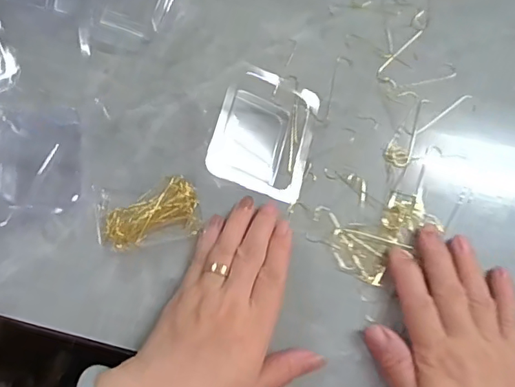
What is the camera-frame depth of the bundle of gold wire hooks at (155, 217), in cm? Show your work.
Edges: (100, 228), (198, 200)
Actual size across the view ~ 7.6 cm
Apparent size = sqrt((198 - 100)**2 + (228 - 200)**2) = 102 px
Focal length ~ 500 px
Distance = focal length * actual size / apparent size = 500 * 7.6 / 102 = 37.3 cm
